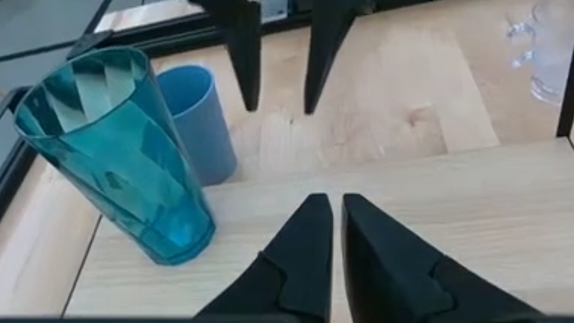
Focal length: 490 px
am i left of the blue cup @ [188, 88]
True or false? false
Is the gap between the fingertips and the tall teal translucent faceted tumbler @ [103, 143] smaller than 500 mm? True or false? true
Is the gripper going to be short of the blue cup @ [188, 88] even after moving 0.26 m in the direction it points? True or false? true
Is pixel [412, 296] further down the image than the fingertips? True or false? true
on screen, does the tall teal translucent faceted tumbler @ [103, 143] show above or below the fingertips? above
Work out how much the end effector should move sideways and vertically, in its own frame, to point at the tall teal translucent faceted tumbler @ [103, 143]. left by 121 mm; down by 48 mm
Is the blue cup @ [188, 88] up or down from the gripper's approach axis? down
